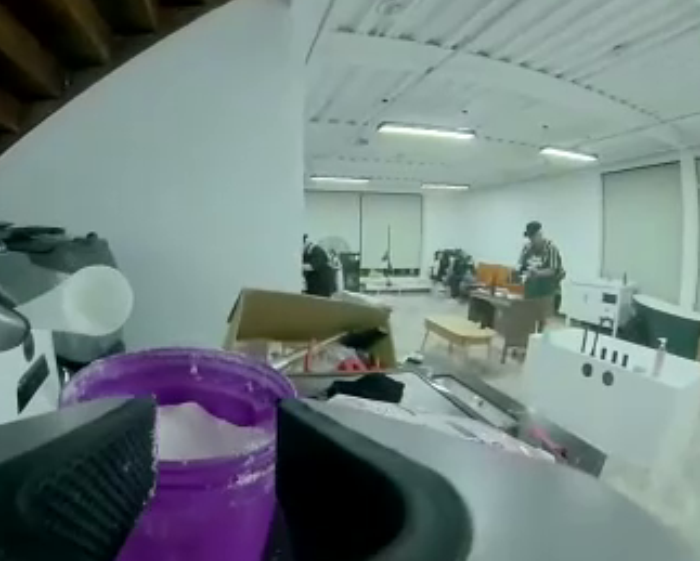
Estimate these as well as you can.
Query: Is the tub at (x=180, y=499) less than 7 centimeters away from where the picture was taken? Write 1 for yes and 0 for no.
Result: 0
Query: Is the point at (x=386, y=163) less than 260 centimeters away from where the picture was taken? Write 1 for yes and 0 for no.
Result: 0
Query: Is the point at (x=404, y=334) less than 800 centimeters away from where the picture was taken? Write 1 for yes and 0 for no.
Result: 1
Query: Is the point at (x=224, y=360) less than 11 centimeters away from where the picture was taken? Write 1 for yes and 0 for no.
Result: 0
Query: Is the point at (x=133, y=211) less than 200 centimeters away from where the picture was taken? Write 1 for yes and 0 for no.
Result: 1
